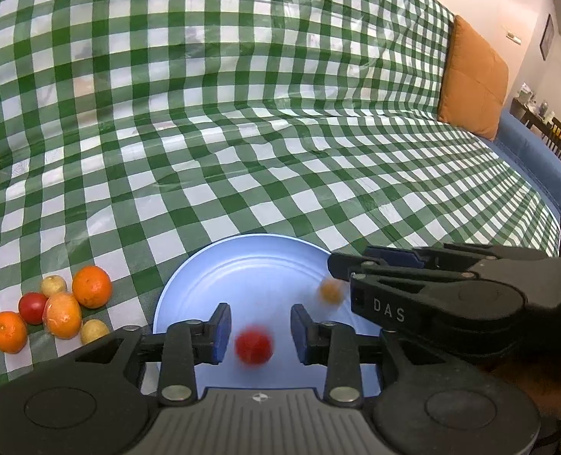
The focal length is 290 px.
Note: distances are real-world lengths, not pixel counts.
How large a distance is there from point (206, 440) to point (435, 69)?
1.055 meters

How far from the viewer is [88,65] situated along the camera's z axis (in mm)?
296

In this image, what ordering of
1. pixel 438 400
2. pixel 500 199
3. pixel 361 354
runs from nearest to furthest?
pixel 438 400 → pixel 361 354 → pixel 500 199

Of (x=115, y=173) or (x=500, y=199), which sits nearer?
(x=115, y=173)

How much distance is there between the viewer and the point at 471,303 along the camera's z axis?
0.084 metres

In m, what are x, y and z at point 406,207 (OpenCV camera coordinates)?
(0.196, -0.032, 0.412)

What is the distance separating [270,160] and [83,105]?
11.96 inches

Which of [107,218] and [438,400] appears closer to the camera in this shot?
[438,400]

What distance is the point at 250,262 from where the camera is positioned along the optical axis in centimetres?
27.3

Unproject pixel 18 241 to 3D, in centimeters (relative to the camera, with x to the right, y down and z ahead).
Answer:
(-28.8, 1.2, 21.4)

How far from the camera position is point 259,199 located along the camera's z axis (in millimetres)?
343

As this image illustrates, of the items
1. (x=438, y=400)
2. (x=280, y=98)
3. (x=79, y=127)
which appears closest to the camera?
(x=438, y=400)

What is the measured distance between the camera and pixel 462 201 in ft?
1.649

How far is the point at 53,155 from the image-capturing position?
31.5cm

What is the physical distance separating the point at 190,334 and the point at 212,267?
0.555 ft

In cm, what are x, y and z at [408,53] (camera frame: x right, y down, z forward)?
(37.0, -49.9, 64.1)

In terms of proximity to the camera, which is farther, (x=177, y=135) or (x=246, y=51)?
(x=246, y=51)

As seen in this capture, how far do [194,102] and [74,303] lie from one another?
0.381 m

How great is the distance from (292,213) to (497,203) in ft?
1.869

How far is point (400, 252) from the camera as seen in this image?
0.612 feet

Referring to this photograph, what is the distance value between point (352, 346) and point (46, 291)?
25.3cm

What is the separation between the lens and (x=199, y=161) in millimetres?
364

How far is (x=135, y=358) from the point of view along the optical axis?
7.3 centimetres
